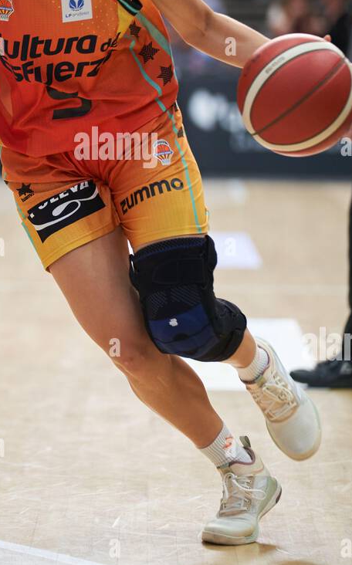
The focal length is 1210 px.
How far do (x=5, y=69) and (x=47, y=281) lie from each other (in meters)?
4.13

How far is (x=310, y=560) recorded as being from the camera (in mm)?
3269

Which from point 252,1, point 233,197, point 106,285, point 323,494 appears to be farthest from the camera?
point 252,1

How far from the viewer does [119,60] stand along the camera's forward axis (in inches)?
127

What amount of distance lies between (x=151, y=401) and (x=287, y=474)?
2.69 feet

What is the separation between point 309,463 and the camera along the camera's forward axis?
160 inches

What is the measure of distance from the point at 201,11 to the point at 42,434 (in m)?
1.77

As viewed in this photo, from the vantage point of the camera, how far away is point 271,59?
3.23m

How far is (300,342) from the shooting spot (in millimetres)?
5622

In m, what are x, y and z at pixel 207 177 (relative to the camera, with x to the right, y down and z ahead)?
(0.31, -1.04, 11.97)

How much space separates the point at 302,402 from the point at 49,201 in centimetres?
94

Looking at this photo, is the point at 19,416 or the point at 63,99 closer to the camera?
the point at 63,99

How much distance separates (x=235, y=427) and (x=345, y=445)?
41cm

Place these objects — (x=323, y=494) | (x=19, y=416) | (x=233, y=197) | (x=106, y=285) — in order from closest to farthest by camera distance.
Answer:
(x=106, y=285) → (x=323, y=494) → (x=19, y=416) → (x=233, y=197)

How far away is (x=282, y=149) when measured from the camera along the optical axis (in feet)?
10.8

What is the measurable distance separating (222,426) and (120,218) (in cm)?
65

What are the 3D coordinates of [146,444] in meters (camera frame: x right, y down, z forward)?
(-0.10, 0.56, 4.27)

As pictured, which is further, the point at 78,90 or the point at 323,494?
the point at 323,494

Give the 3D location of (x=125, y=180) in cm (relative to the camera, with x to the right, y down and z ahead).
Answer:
(-14, -27, 326)

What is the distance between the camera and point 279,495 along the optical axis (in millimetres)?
3505

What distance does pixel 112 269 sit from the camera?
10.5 ft

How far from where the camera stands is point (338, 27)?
532 centimetres

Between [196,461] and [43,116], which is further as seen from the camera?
[196,461]
